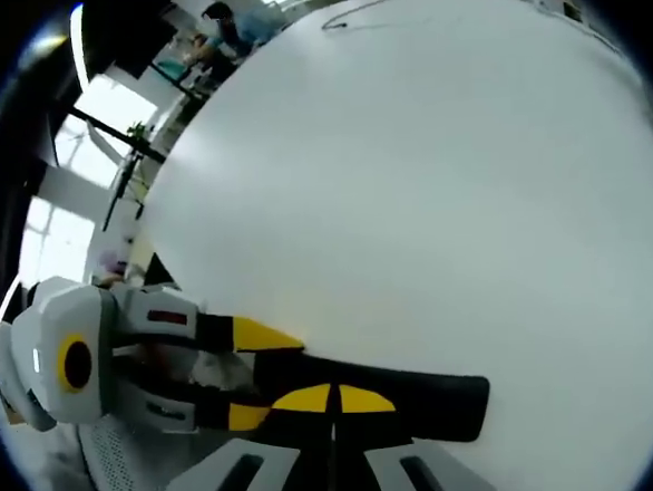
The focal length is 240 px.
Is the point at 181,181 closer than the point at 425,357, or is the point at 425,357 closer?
the point at 425,357

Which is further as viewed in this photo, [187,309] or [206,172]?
[206,172]

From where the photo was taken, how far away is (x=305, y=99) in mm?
277

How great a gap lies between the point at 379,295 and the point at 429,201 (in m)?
0.07

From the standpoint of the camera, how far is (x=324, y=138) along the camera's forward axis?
0.733ft

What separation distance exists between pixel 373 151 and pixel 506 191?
111mm

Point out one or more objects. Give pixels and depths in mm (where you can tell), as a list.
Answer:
- thin cable [347, 15]
- table [418, 185]: 157 mm
- remote [429, 397]: 94 mm

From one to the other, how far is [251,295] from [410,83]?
0.886ft

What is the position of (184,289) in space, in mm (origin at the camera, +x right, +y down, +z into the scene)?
(-182, 51, 258)

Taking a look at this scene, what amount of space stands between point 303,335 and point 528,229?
17.1cm

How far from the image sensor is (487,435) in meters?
0.08

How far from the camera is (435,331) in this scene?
0.391 ft

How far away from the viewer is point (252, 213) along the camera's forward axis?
234 millimetres

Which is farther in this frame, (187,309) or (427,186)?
(427,186)

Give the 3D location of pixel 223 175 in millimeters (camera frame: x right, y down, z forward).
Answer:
(-145, -102, 303)

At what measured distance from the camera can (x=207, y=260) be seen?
249 millimetres

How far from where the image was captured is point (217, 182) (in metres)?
0.30

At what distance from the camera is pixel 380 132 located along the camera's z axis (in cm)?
19.2
